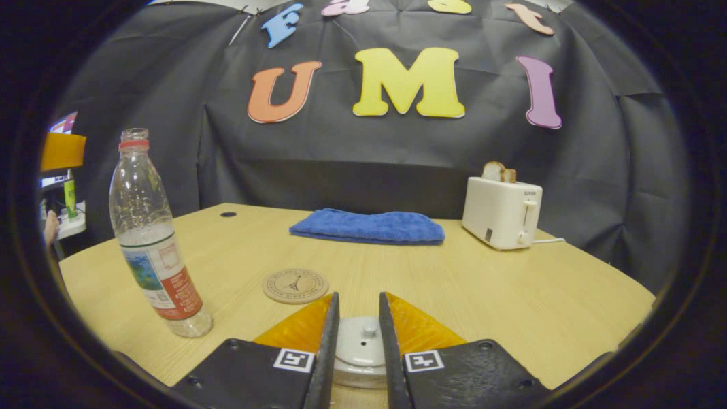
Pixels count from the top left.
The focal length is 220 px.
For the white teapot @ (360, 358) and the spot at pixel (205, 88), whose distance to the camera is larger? spot at pixel (205, 88)
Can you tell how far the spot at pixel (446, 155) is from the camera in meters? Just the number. 0.638
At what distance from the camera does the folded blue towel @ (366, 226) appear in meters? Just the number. 0.533
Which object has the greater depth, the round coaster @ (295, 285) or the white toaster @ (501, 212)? white toaster
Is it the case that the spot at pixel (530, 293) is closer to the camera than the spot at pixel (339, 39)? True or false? true
